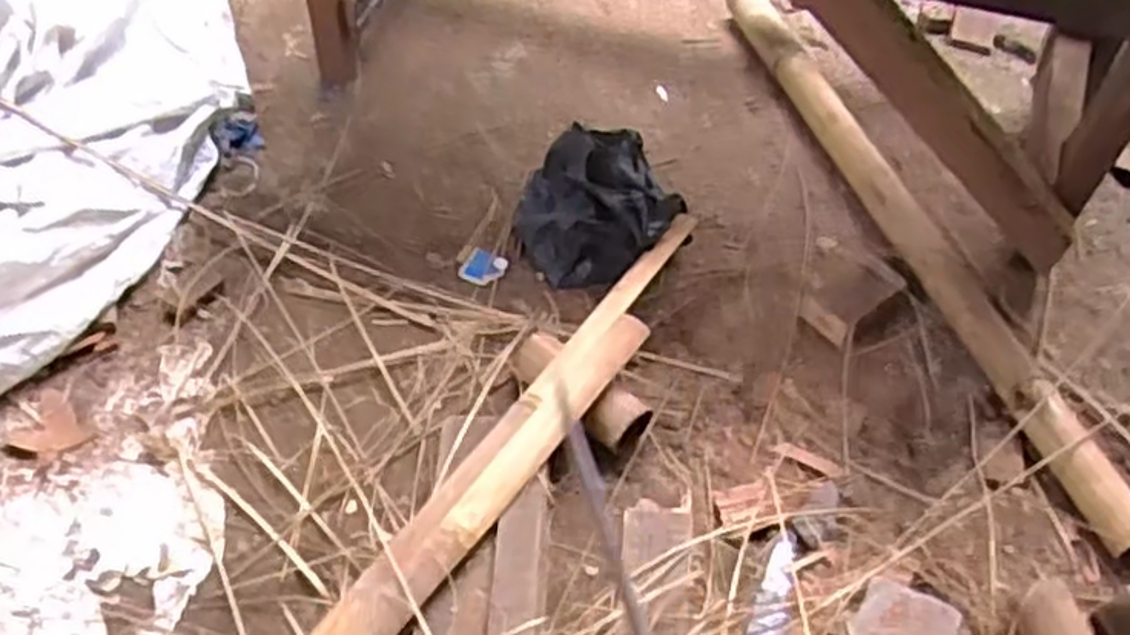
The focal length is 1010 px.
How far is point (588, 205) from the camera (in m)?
1.017
